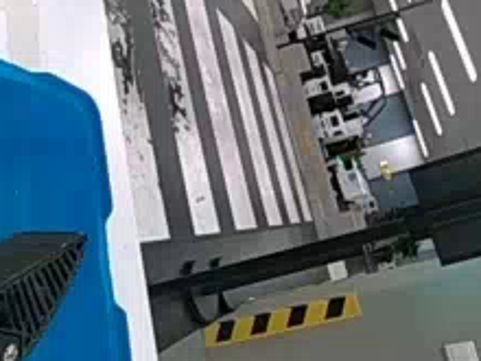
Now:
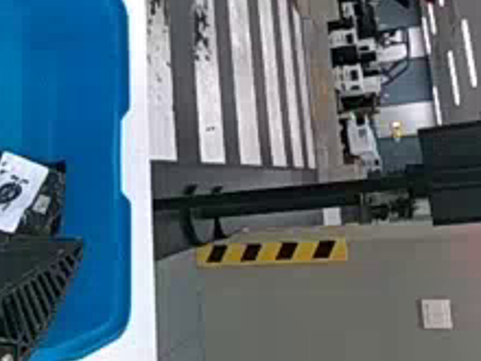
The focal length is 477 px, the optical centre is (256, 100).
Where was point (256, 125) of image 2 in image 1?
[246, 187]
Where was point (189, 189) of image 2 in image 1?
[186, 266]
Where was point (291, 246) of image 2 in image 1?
[301, 309]
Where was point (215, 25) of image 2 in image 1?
[190, 93]
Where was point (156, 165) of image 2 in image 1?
[148, 247]
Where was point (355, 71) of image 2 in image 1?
[334, 116]
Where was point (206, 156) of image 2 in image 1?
[200, 228]
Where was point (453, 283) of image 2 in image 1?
[473, 321]
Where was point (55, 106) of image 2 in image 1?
[33, 220]
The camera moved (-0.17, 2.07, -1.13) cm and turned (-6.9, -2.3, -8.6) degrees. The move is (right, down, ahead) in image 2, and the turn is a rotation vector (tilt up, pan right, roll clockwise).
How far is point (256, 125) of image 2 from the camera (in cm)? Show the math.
In image 1: (246, 187)
Lens distortion: small
Corrected for the turn = (246, 187) rotated by (6.9, 2.3, 8.6) degrees = (257, 128)
Disparity in y = 128 - 125 = 3 px, too small to triangulate
Depth ~ 405.7 cm
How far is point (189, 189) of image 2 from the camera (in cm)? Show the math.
In image 1: (186, 266)
Lens distortion: small
Corrected for the turn = (186, 266) rotated by (6.9, 2.3, 8.6) degrees = (188, 193)
Disparity in y = 193 - 189 = 4 px, too small to triangulate
Depth ~ 256.0 cm
